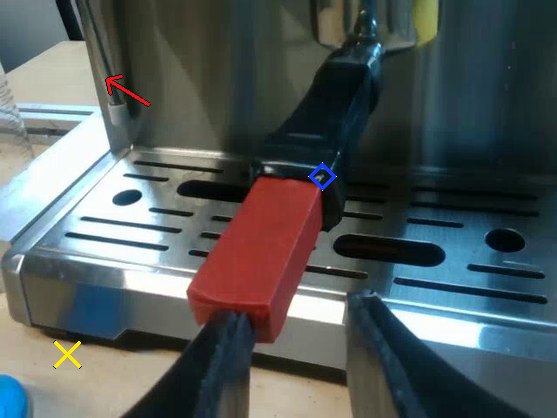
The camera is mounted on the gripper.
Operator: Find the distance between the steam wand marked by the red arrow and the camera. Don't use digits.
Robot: thirty-five centimetres
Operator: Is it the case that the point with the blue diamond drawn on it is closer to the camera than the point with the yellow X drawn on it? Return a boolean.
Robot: true
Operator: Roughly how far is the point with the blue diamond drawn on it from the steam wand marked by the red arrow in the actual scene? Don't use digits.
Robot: twenty-five centimetres
